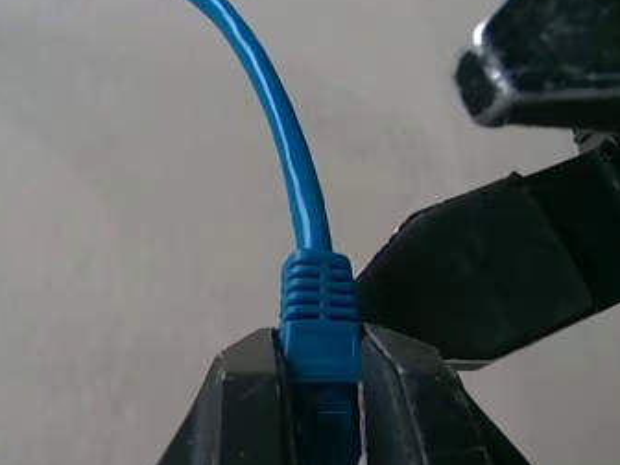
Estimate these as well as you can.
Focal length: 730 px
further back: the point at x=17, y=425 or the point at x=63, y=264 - the point at x=63, y=264
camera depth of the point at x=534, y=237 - 12.6 cm
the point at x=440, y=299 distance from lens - 12.4 cm
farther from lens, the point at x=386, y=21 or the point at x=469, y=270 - the point at x=386, y=21
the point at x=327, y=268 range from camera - 10.2 cm
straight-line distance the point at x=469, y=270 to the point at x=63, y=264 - 10.1 cm
